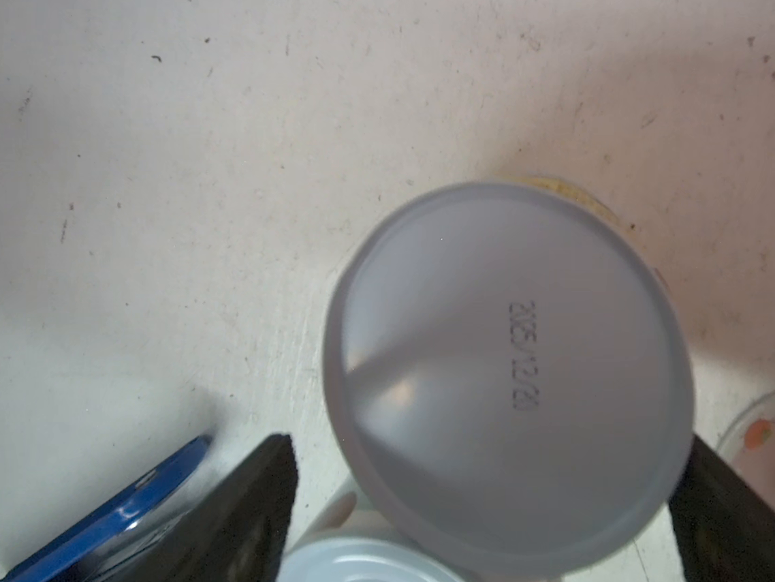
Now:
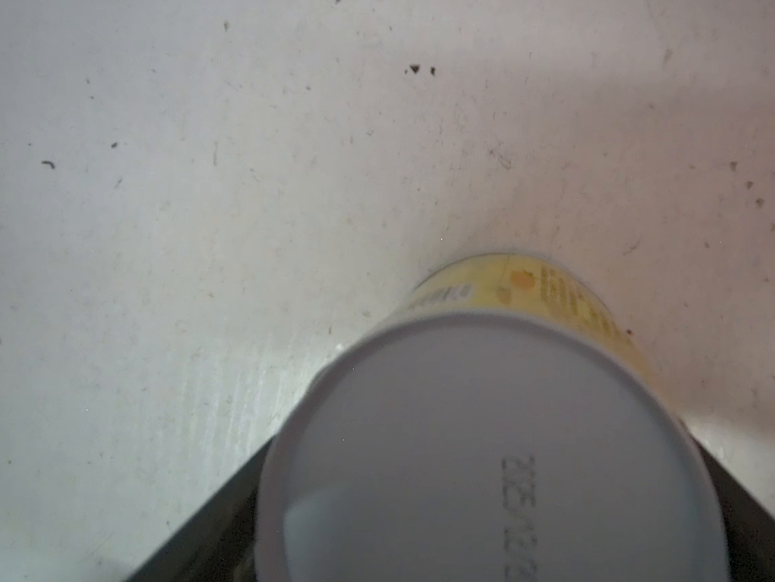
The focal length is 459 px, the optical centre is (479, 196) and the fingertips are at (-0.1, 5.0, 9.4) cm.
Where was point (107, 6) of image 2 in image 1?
out of view
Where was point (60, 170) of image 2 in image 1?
[165, 62]
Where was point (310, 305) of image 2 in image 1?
[363, 175]
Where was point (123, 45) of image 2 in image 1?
out of view
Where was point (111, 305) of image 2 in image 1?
[204, 176]
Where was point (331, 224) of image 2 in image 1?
[382, 104]
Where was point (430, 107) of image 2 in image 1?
out of view
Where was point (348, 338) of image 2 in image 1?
[394, 203]
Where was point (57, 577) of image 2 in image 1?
[161, 399]
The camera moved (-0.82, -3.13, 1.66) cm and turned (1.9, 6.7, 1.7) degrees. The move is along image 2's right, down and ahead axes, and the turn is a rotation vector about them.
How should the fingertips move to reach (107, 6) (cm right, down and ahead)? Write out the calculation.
Same point in image 1: out of view, so can't triangulate
Depth by eye ~ 14.4 cm
Right of the camera ~ -11.6 cm
Down from the camera ~ -5.6 cm
From the fingertips = (right, down, depth) - fingertips = (-11.6, -5.6, 14.4) - (-0.1, 5.0, 9.4) = (-11.5, -10.6, 5.0) cm
If I closed now, would that point be between the fingertips? no
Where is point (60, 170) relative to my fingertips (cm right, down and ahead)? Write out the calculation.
Same point in image 1: (165, 62)
Lens distortion: small, but non-square pixels can throw off triangulation
Depth by eye ~ 14.8 cm
Right of the camera = (x - centre x) * depth / focal length = (60 - 479) * 14.8 / 459 = -13.5 cm
Down from the camera = (y - centre y) * depth / focal length = (170 - 196) * 14.8 / 459 = -0.8 cm
From the fingertips = (right, down, depth) - fingertips = (-13.5, -0.8, 14.8) - (-0.1, 5.0, 9.4) = (-13.4, -5.8, 5.4) cm
If I closed now, would that point be between the fingertips? no
